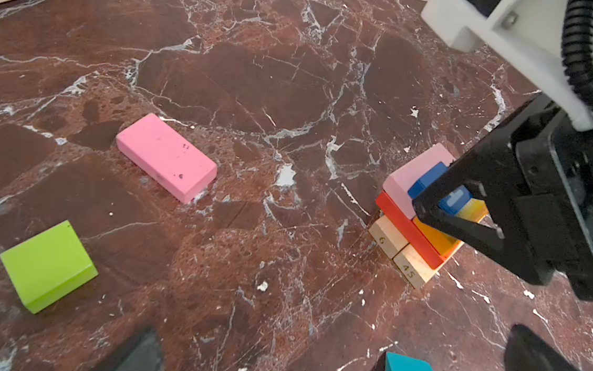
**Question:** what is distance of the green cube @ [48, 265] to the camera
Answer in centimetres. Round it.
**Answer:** About 20 centimeters.

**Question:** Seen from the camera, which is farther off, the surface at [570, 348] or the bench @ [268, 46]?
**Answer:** The bench @ [268, 46].

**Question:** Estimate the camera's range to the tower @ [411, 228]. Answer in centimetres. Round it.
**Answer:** About 24 centimeters.

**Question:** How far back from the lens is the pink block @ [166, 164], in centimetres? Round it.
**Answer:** About 24 centimeters.

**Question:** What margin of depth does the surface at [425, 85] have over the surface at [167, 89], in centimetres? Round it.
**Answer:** About 8 centimeters.

